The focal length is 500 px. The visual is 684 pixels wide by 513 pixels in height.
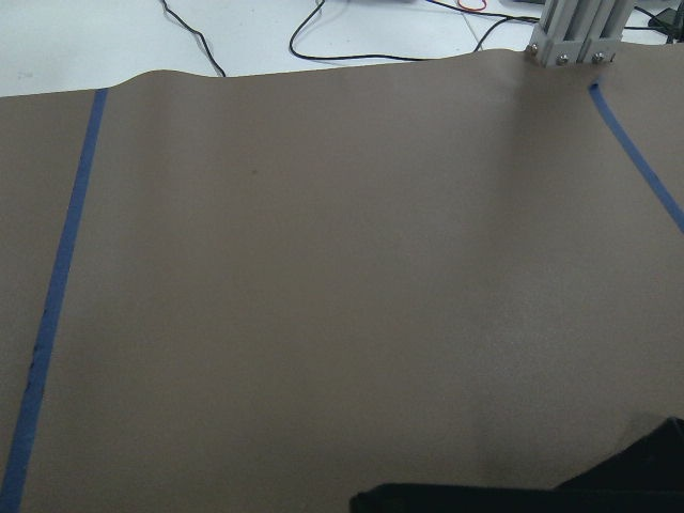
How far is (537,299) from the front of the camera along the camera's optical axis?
0.293 meters

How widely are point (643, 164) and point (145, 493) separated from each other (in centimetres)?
38.0

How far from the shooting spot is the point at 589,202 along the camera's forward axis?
33.8 centimetres

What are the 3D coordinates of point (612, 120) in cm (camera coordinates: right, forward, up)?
(21.1, 38.8, 10.9)

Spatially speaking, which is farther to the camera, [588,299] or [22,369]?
[588,299]

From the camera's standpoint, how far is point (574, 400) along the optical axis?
0.257 meters

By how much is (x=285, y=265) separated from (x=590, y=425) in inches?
7.37

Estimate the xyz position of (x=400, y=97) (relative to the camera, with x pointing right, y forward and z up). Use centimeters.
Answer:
(4.7, 40.4, 13.1)

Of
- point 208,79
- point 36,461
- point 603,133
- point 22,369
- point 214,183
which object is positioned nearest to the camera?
point 36,461

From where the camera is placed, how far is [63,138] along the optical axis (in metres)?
0.374

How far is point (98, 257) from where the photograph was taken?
0.309 metres

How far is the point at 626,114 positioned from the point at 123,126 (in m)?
0.394

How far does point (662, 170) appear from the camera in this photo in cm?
35.6

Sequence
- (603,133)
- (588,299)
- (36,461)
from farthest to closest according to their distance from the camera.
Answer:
(603,133), (588,299), (36,461)

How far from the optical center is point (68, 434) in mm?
245

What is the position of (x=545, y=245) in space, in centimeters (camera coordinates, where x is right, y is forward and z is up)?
(12.9, 31.6, 0.9)

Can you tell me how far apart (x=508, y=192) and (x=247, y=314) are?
0.638ft

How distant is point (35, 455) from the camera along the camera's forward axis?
0.786ft

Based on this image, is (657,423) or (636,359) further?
(636,359)

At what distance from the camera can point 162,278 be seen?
30.1cm

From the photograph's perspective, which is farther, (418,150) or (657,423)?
(418,150)

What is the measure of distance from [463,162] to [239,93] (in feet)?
0.622

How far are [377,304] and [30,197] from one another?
24.9 cm
